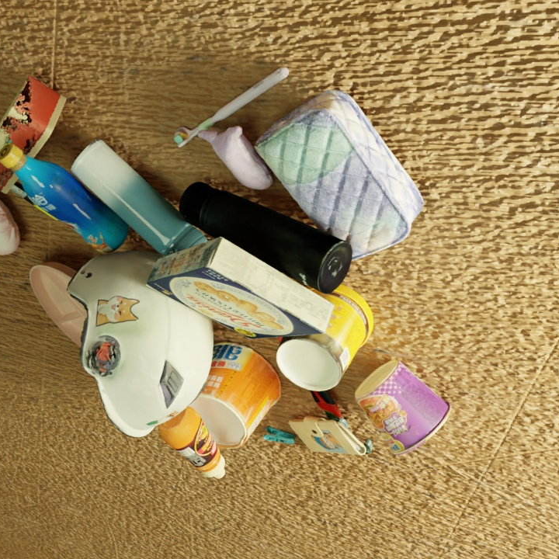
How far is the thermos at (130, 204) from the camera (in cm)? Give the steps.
Opposite edges: (81, 151), (185, 248)
Physical size across the line of sight ≈ 19.9 cm
Size in the image = √((185 - 81)² + (248 - 151)²) = 142 px
Focal length ≈ 710 px
Distance from the camera = focal length · physical size / size in the image = 710 · 19.9 / 142 = 99.5 cm
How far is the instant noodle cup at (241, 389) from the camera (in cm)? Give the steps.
Opposite edges: (265, 359), (209, 431)
Physical size across the line of sight ≈ 14.9 cm
Size in the image = √((265 - 209)² + (431 - 359)²) = 91 px
Distance from the camera = focal length · physical size / size in the image = 710 · 14.9 / 91 = 116.3 cm
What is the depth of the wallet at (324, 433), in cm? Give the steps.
Opposite edges: (289, 422), (368, 451)
Physical size across the line of sight ≈ 13.8 cm
Size in the image = √((368 - 289)² + (451 - 422)²) = 84 px
Distance from the camera = focal length · physical size / size in the image = 710 · 13.8 / 84 = 116.6 cm
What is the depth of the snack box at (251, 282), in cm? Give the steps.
Opposite edges: (172, 253), (322, 333)
Physical size across the line of sight ≈ 21.9 cm
Size in the image = √((322 - 172)² + (333 - 253)²) = 170 px
Distance from the camera = focal length · physical size / size in the image = 710 · 21.9 / 170 = 91.5 cm
